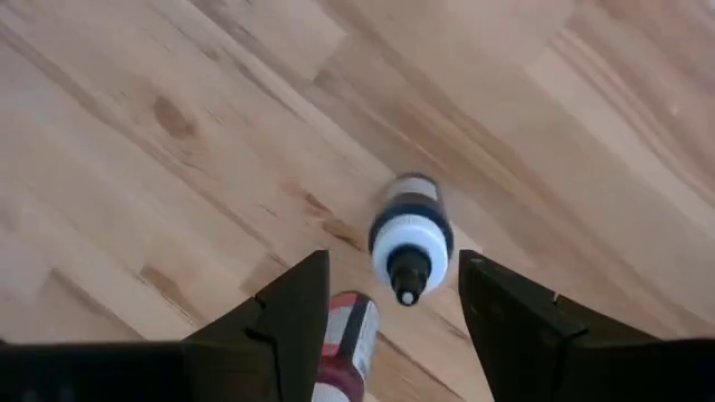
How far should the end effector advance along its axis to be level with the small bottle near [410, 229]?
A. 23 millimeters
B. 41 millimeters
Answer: A
